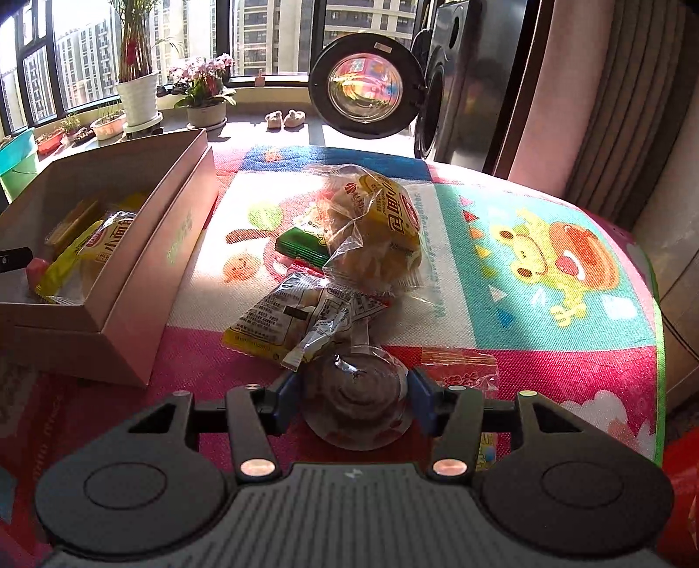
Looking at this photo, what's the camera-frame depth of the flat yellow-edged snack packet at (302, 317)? 0.172 meters
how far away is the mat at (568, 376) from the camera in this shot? 0.183 meters
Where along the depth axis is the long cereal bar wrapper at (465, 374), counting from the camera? 0.162 meters
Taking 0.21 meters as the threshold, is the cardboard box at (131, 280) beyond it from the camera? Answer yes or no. No
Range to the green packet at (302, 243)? 0.225 meters
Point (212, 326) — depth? 0.186 meters
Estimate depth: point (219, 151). 0.330 meters
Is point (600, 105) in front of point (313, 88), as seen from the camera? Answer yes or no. Yes
